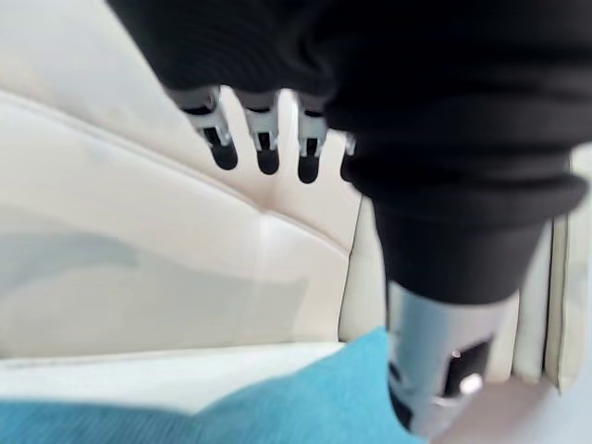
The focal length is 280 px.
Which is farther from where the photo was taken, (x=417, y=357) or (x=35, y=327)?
(x=35, y=327)

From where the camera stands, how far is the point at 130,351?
9.43 inches

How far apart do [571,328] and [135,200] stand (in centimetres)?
68.9

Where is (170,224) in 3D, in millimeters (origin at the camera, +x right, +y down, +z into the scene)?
(-124, -6, 261)

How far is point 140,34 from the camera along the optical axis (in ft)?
0.21

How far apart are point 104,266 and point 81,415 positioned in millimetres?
152

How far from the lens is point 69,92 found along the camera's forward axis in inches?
7.97

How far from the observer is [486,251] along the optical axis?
56 millimetres

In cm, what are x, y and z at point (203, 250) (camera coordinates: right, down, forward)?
(-10.4, 2.0, 28.8)

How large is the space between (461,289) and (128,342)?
0.27m

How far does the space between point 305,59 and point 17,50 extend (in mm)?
242

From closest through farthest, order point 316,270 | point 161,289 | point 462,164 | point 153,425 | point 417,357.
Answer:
point 462,164 → point 417,357 → point 153,425 → point 161,289 → point 316,270

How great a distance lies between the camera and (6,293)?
0.18m

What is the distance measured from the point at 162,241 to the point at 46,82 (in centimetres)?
13.9

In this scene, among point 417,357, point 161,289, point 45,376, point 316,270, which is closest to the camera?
point 417,357

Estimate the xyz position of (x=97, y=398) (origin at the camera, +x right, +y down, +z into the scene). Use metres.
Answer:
(-0.130, 0.106, 0.176)

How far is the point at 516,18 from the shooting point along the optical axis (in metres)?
0.04

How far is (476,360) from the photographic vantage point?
0.07m

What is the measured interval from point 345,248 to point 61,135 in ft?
1.30

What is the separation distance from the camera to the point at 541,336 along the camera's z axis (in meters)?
0.50

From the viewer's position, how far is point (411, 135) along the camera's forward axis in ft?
0.17

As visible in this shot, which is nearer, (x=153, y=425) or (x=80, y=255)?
(x=153, y=425)
